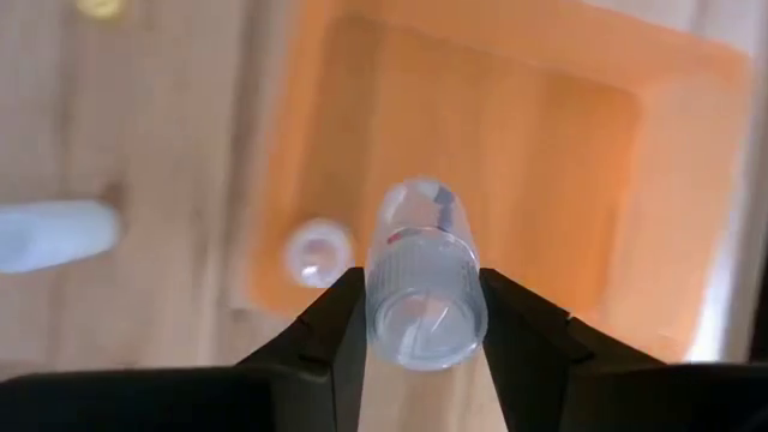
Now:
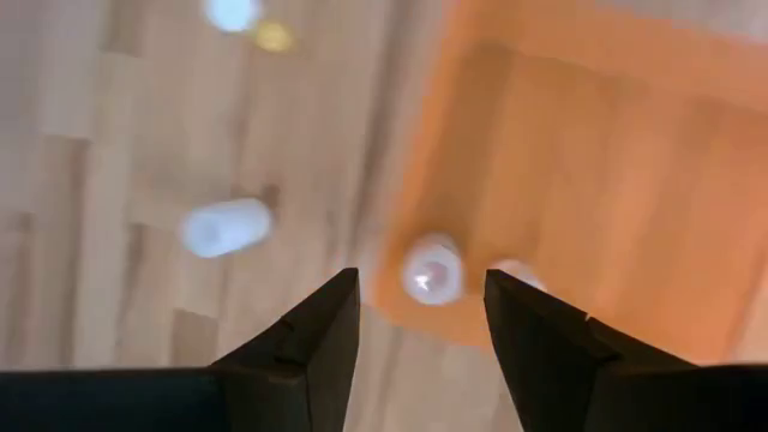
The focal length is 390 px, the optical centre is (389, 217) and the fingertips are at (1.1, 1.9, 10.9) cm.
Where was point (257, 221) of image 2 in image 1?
[98, 226]
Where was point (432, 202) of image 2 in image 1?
[313, 183]
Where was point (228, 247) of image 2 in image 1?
[55, 258]
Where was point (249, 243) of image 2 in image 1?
[88, 251]
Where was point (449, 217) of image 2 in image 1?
[333, 199]
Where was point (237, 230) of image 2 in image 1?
[68, 236]
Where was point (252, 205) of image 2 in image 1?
[90, 208]
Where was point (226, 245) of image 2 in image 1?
[50, 255]
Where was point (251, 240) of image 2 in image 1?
[91, 248]
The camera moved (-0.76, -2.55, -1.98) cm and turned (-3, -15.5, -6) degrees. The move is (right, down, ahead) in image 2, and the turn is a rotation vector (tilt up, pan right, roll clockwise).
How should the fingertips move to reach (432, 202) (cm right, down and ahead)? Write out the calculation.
Match in image 1: (313, 183)
Lens distortion: small
Without the rotation = (313, 183) rotated by (3, 15.5, 6) degrees = (424, 161)
Shift in y = 161 - 202 = -41 px
Pixels from centre = 161 - 217 = -56 px
Depth = (focal length * move down - pixels from centre * move ahead) / shift = (390 * (-2.55) - (-56) * (-1.98)) / (-41) = (-994.5 - 110.88) / (-41) = -1105.38 / (-41) = 27.0 cm
Right of the camera = (x - centre x) * depth / focal length = (432 - 389) * 27.0 / 390 = 3.0 cm
Down from the camera = (y - centre y) * depth / focal length = (202 - 217) * 27.0 / 390 = -1.0 cm
From the fingertips = (right, down, depth) - fingertips = (3.0, -1.0, 27.0) - (1.1, 1.9, 10.9) = (1.9, -2.9, 16.1) cm
Is that point where the fingertips would close? no
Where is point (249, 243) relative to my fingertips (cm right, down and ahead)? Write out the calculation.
Match in image 1: (88, 251)
Lens distortion: small
Without the rotation = (88, 251) rotated by (3, 15.5, 6) degrees = (230, 205)
Shift in y = 205 - 243 = -38 px
Pixels from centre = 205 - 217 = -12 px
Depth = (focal length * move down - pixels from centre * move ahead) / shift = (390 * (-2.55) - (-12) * (-1.98)) / (-38) = (-994.5 - 23.76) / (-38) = -1018.26 / (-38) = 26.8 cm
Right of the camera = (x - centre x) * depth / focal length = (249 - 389) * 26.8 / 390 = -9.6 cm
Down from the camera = (y - centre y) * depth / focal length = (243 - 217) * 26.8 / 390 = 1.8 cm
From the fingertips = (right, down, depth) - fingertips = (-9.6, 1.8, 26.8) - (1.1, 1.9, 10.9) = (-10.7, -0.1, 15.9) cm
Is that point where the fingertips would close? no
